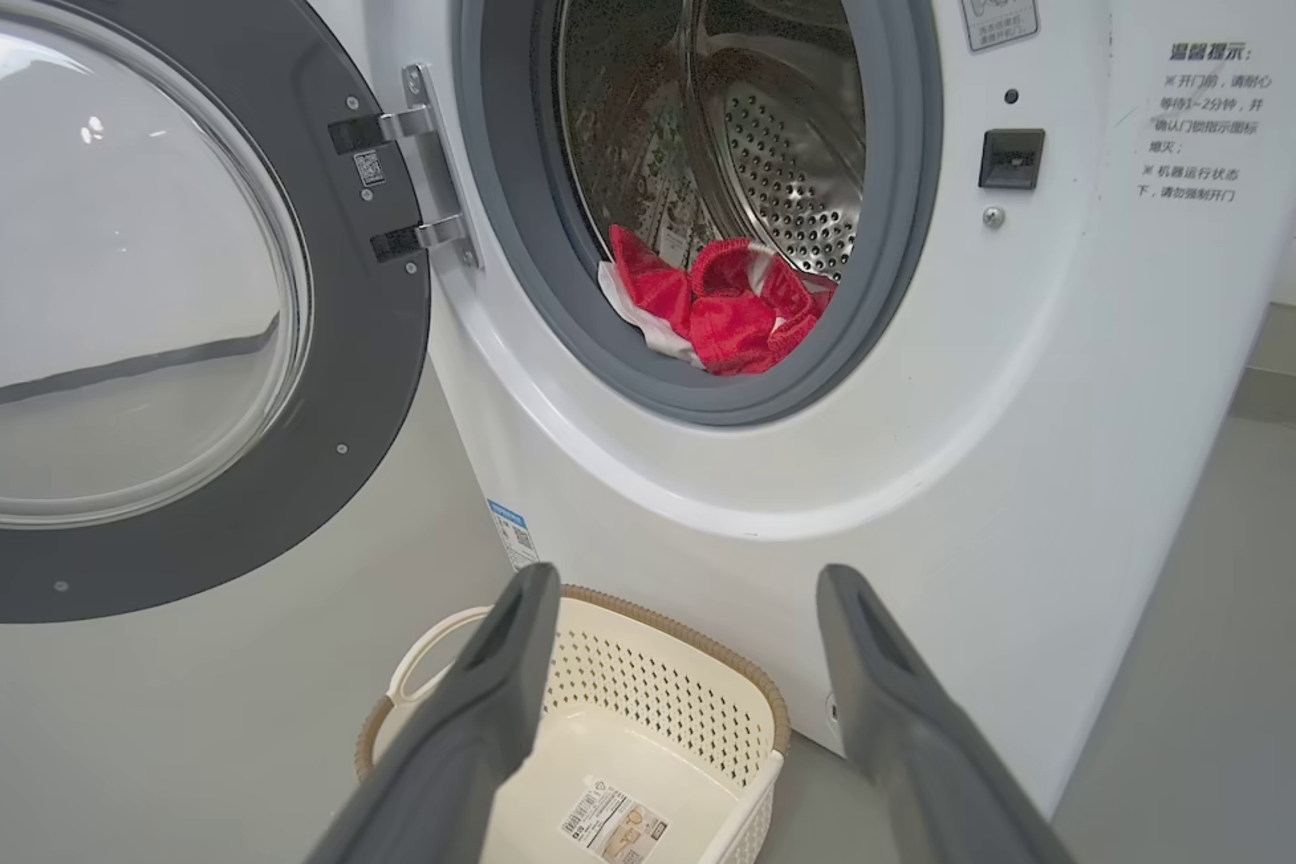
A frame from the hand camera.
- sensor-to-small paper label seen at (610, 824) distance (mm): 504
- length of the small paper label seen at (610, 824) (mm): 71
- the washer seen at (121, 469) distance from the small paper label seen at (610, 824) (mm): 433
